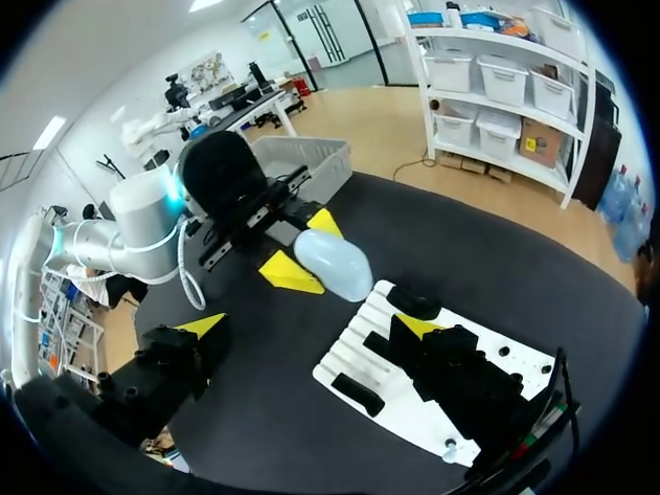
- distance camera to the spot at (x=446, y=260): 28 centimeters.
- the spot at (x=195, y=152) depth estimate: 14 centimeters.
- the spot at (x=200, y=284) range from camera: 42 centimeters.
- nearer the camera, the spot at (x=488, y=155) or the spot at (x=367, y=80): The spot at (x=488, y=155).
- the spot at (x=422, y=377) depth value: 7 centimeters.
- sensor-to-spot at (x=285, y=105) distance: 292 centimeters.
